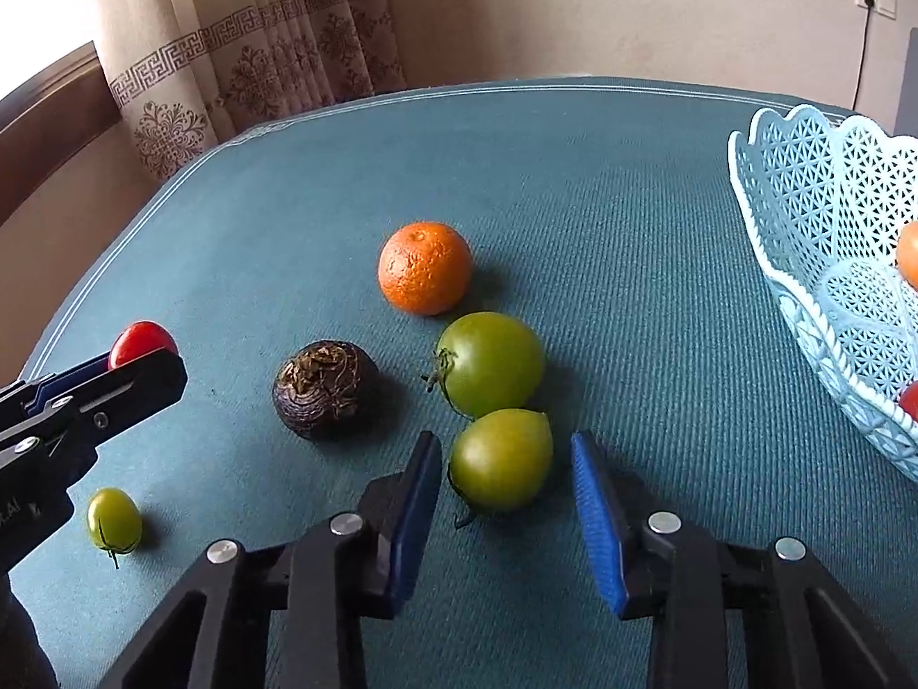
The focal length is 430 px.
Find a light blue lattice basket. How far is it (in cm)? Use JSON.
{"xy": [828, 199], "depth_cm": 16.5}
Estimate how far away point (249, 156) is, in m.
0.36
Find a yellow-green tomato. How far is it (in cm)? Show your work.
Position in the image: (500, 462)
Opposite edges: (501, 409), (501, 512)
Size in the image = 512 − 409 = 103 px
Physical size ≈ 2.9 cm
Depth = focal length × physical size / size in the image = 430 × 2.9 / 103 = 12.1 cm
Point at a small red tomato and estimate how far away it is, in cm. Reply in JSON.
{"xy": [144, 336], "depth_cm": 10.9}
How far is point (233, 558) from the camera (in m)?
0.06
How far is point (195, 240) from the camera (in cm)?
26.6
